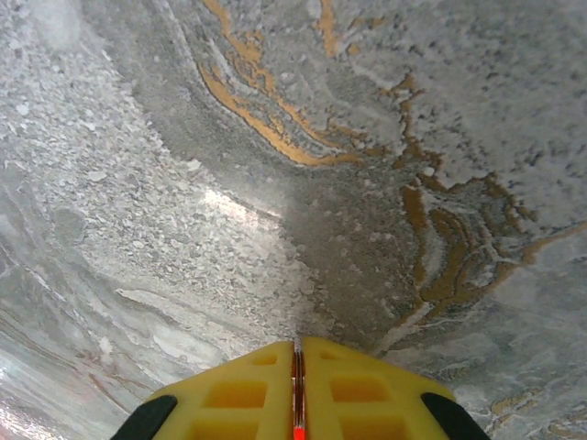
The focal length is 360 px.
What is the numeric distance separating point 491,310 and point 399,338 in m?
0.021

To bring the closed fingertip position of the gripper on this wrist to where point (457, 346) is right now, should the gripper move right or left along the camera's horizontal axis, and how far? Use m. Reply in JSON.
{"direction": "right", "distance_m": 0.035}

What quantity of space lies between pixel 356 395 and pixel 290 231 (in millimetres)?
37

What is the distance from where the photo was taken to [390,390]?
0.065m

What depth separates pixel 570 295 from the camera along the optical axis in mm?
66

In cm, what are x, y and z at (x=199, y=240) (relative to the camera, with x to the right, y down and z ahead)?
(-2.4, 0.5, 8.9)

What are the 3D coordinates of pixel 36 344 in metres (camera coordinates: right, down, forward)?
(-0.107, 0.051, 0.147)

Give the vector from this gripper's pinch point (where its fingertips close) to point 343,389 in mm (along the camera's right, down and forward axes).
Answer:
(9, -1, -21)

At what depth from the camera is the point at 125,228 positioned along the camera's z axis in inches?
3.76

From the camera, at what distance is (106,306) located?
11.7 centimetres

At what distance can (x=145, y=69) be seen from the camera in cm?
7.1

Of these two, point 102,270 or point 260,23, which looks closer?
point 260,23

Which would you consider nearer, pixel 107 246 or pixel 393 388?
pixel 393 388

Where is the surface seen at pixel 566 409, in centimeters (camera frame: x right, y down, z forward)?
(6.0, 4.2, 7.9)

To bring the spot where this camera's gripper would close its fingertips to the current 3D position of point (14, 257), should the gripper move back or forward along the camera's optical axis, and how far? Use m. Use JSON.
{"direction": "forward", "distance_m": 0.026}

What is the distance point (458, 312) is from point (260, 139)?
5.4 cm

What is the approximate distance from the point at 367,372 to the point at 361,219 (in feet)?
0.101

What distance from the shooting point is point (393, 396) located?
0.209 feet

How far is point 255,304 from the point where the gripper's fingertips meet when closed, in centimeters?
1.7

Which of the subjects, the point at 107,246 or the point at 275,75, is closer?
the point at 275,75

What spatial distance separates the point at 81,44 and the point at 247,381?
0.077m

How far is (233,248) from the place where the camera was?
0.087m

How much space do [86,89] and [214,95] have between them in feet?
0.103

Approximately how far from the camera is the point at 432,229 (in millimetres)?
68

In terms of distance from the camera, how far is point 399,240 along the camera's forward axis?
7.2cm
